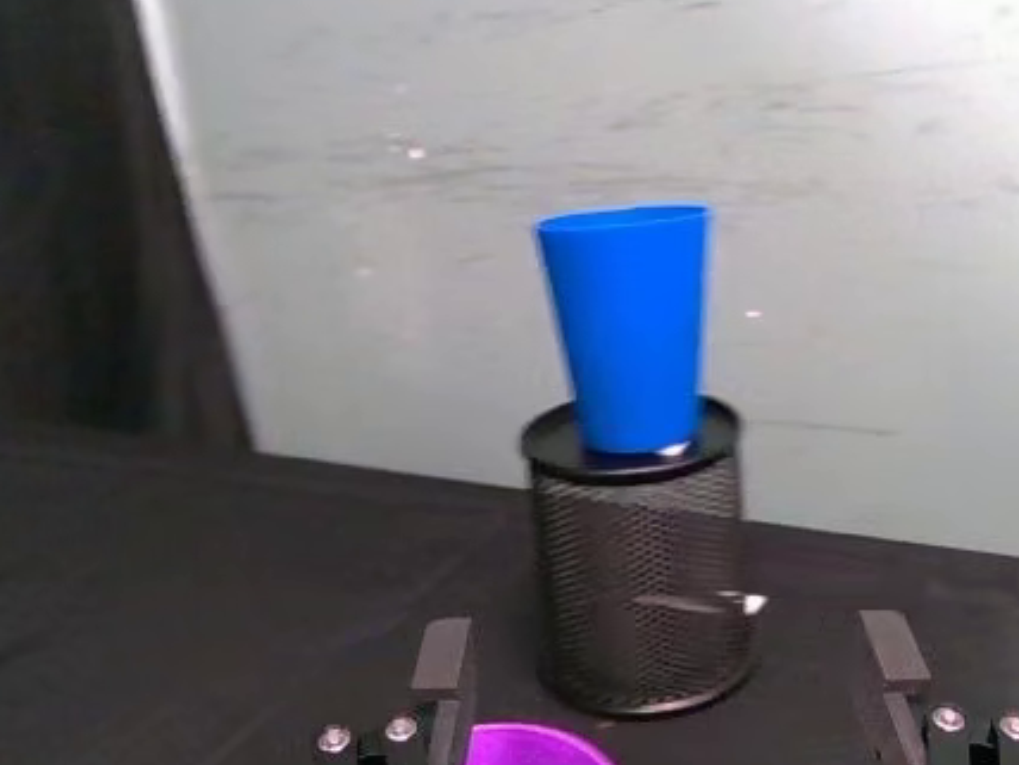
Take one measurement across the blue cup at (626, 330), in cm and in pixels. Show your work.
Actual span ≈ 4.9 cm
Edges: (563, 337), (703, 323)
Span in pixels = √((703 − 563)² + (337 − 323)²) = 141 px
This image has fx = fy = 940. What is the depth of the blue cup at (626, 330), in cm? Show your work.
Depth = focal length × actual span ÷ span in pixels = 940 × 4.9 ÷ 141 = 32.7 cm
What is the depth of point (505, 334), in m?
0.871
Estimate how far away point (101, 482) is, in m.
0.620
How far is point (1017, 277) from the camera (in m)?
0.638
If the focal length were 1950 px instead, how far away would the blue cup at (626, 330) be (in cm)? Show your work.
Depth = focal length × actual span ÷ span in pixels = 1950 × 4.9 ÷ 141 = 67.8 cm
